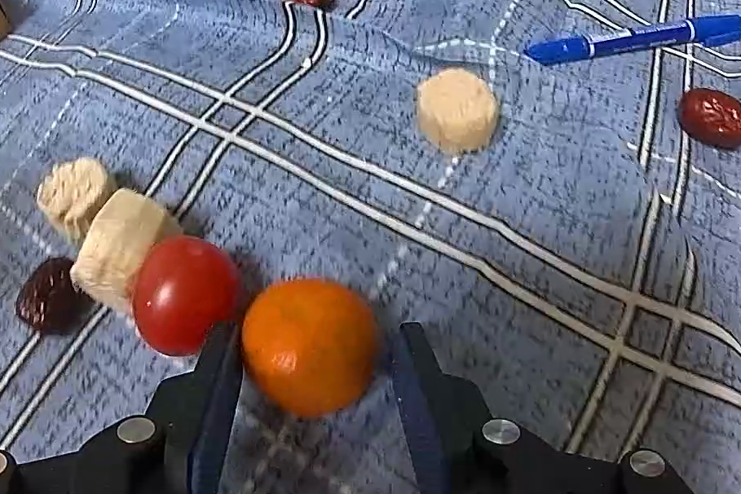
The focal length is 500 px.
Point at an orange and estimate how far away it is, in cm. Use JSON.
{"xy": [309, 344], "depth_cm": 10.5}
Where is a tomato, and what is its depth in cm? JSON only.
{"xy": [187, 293], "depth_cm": 11.9}
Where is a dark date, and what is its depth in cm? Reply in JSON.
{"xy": [50, 295], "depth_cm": 13.9}
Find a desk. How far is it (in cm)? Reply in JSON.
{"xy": [525, 213], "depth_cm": 14.3}
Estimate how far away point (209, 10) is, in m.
0.225
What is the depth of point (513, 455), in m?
0.069
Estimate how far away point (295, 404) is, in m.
0.107
